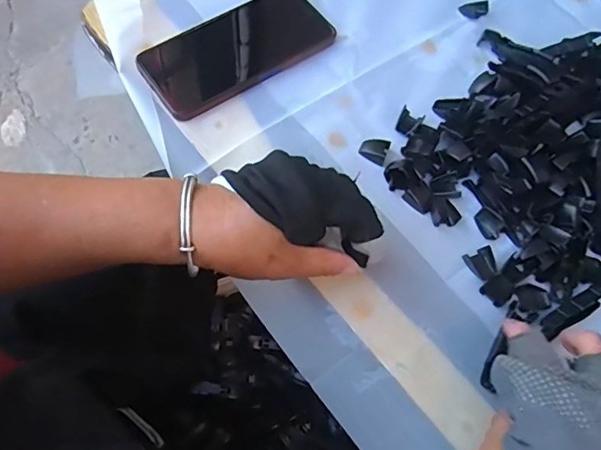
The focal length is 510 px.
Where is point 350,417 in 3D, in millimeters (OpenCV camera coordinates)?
(35, 137, 366)

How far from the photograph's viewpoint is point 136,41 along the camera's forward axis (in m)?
0.43

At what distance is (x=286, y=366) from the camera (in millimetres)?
577

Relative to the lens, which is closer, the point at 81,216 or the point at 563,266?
the point at 81,216

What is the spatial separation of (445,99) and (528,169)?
3.67 inches

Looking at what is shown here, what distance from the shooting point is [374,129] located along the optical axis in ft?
1.43

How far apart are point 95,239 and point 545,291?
1.027 ft

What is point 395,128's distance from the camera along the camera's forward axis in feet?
1.43

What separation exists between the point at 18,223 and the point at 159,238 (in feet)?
0.27

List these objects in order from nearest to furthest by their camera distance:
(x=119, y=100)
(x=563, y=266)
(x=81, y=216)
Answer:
(x=81, y=216), (x=563, y=266), (x=119, y=100)

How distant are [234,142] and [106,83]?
0.27 m

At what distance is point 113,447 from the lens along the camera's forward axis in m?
0.26

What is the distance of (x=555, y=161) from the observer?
16.60 inches

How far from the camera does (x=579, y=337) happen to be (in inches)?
13.24

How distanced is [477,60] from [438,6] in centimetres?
7.0

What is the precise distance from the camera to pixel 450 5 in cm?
50.5

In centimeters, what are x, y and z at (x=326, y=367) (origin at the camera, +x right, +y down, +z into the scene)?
(1.8, 10.3, 37.0)

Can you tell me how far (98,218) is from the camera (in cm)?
29.7

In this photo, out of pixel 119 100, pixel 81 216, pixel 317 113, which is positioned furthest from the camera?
pixel 119 100

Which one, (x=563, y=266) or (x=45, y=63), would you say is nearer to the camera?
(x=563, y=266)

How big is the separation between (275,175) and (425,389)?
0.18 m

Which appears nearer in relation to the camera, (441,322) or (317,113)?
(441,322)

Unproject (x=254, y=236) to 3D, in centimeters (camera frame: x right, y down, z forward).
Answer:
(-2.8, 0.7, 29.9)
